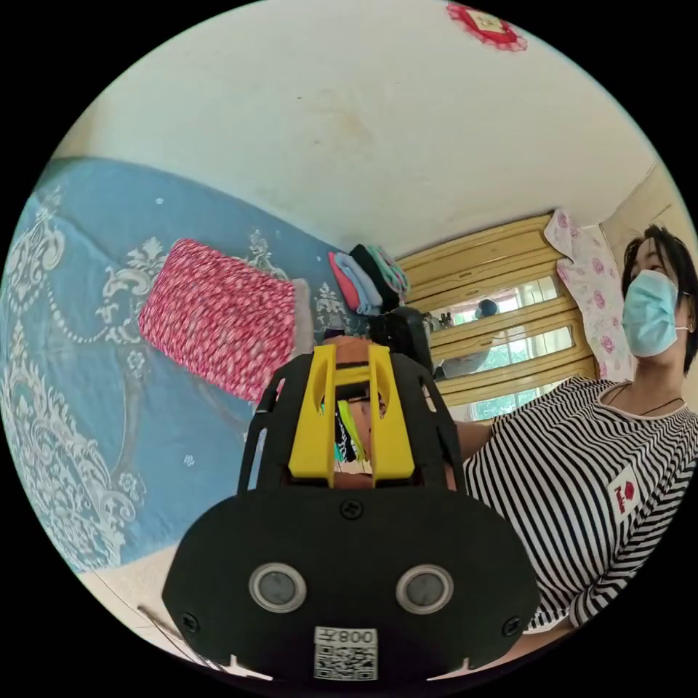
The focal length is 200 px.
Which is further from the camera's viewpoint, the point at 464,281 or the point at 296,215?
the point at 464,281

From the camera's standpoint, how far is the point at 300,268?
774 mm

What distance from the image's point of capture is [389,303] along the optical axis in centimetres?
101.6

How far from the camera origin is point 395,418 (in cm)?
7.9

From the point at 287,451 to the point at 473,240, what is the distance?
1.63 metres

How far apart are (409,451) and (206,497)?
50.5 cm

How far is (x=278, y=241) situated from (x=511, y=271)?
1.44m

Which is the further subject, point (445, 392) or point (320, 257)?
point (445, 392)

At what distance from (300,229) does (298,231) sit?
35mm

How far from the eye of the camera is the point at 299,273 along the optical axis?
0.76 m

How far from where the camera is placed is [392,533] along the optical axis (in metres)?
0.04

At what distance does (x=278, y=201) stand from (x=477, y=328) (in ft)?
4.57

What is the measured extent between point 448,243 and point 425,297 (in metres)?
0.44

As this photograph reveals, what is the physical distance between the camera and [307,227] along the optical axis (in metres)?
0.84

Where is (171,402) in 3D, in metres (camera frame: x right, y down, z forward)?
(-0.374, 0.098, 0.314)

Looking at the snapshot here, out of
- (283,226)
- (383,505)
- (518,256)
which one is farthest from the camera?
(518,256)

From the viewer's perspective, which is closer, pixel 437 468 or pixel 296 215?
pixel 437 468

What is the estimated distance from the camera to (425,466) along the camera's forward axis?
6.2 cm

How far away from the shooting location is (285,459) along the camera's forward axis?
0.210 feet

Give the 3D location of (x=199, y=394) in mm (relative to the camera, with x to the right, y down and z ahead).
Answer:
(-340, 88, 374)

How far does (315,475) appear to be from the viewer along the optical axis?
0.201 feet

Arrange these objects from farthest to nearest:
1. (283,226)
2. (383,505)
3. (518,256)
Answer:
(518,256)
(283,226)
(383,505)

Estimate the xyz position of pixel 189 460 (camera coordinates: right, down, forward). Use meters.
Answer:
(-0.345, 0.223, 0.313)
